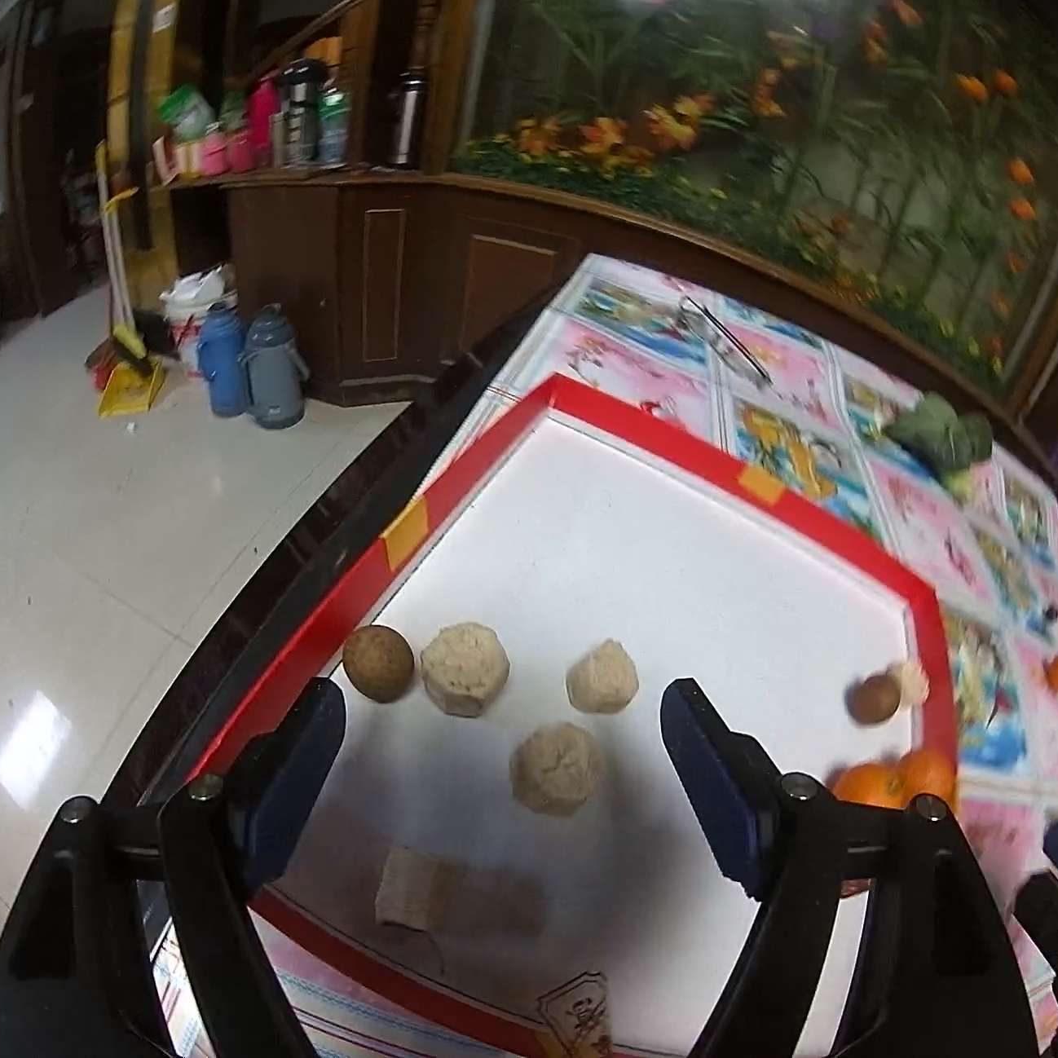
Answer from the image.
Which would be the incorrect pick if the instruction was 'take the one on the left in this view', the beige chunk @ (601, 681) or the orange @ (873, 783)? the orange
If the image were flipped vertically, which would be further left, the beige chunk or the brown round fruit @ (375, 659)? the brown round fruit
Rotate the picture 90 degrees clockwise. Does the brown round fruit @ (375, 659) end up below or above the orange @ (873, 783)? above
